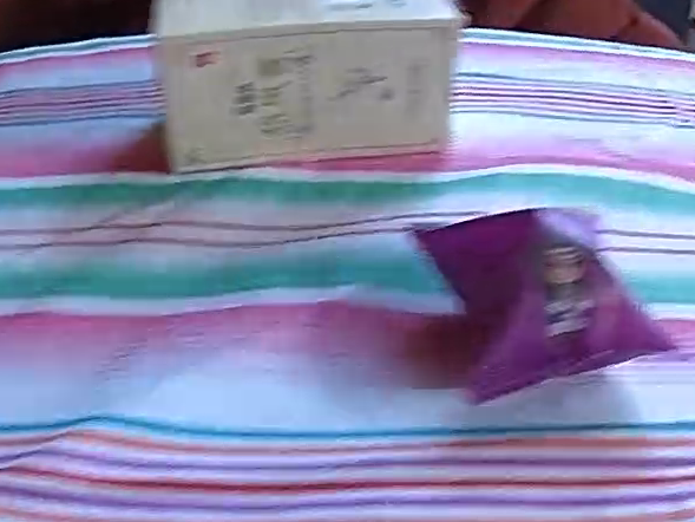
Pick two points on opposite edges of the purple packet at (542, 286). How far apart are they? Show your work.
Real size ~ 4.1 cm
Endpoints: (520, 210), (568, 376)
Size in the image = sqrt((568 - 520)**2 + (376 - 210)**2) = 173 px
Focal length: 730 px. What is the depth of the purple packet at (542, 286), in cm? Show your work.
Distance = focal length * real size / size in the image = 730 * 4.1 / 173 = 17.3 cm
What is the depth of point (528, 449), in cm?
16.2
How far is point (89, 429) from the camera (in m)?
0.166
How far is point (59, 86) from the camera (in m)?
0.290
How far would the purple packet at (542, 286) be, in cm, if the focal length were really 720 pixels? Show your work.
Distance = focal length * real size / size in the image = 720 * 4.1 / 173 = 17.1 cm
